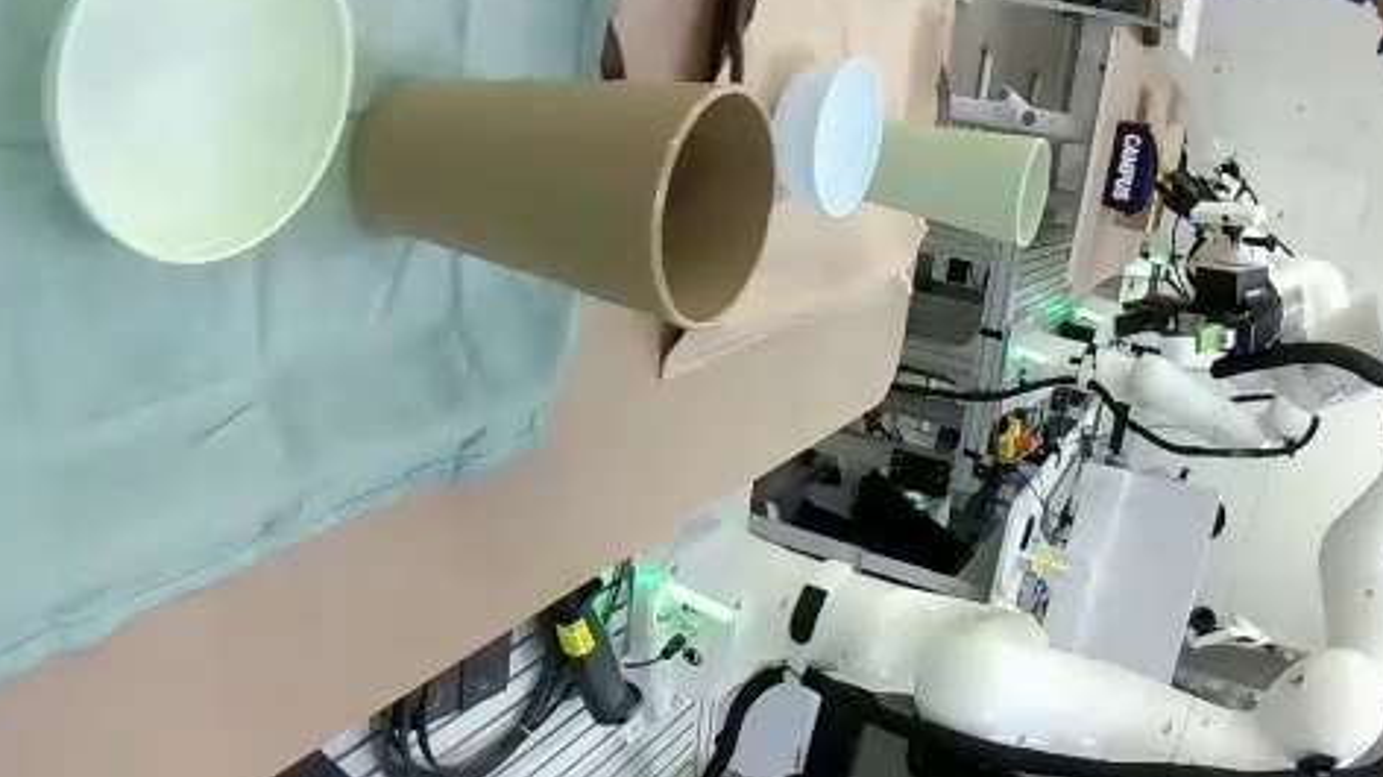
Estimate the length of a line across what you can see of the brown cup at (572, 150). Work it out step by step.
Physical size ~ 7.1 cm
Edges: (533, 271), (594, 84)
Size in the image = sqrt((594 - 533)**2 + (271 - 84)**2) = 197 px
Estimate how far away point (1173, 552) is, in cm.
266.6
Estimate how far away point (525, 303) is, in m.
0.541
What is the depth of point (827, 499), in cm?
307.9
